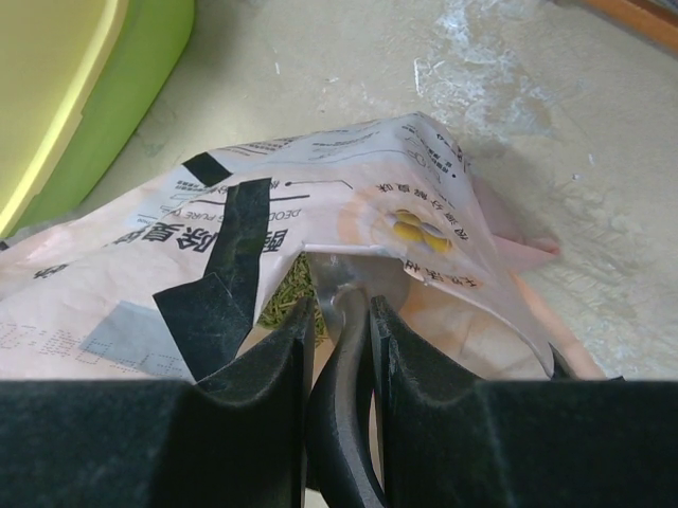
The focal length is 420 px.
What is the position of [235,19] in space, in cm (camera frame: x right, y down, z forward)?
(-9.0, -19.6, 33.5)

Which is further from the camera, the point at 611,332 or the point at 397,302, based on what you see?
the point at 611,332

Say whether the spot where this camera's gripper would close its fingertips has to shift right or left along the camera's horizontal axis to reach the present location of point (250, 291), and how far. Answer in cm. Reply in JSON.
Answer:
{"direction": "left", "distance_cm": 3.1}

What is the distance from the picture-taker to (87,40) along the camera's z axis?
28.2cm

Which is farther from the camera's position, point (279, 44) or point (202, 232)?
point (279, 44)

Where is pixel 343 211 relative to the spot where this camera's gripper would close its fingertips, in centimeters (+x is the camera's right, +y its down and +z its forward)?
(0.0, -3.4, 0.6)

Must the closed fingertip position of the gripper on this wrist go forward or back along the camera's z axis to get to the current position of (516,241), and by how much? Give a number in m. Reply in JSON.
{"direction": "forward", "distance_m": 0.126}

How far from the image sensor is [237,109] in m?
0.350

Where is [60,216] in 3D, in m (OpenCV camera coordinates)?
(-0.335, -0.051, 0.482)

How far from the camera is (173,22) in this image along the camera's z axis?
325mm

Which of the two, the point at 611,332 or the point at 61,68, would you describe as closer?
the point at 611,332

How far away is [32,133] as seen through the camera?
1.044 ft

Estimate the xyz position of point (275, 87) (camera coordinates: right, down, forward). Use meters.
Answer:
(-0.056, -0.138, 0.331)

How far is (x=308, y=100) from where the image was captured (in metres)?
0.321

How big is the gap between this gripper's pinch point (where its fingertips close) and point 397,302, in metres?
0.031

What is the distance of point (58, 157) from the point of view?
1.110ft

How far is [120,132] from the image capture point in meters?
0.382

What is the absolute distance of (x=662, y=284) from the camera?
0.245 m

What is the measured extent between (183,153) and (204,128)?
0.116 ft

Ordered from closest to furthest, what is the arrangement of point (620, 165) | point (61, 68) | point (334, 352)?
point (334, 352), point (620, 165), point (61, 68)

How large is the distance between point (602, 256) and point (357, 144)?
17.3cm

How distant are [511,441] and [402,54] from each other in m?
0.297

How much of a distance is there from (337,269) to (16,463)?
133 mm

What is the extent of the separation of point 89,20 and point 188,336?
26.0 cm

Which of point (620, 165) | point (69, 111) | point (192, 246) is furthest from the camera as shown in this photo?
point (69, 111)

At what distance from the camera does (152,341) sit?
0.450ft

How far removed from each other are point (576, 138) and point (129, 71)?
1.067 ft
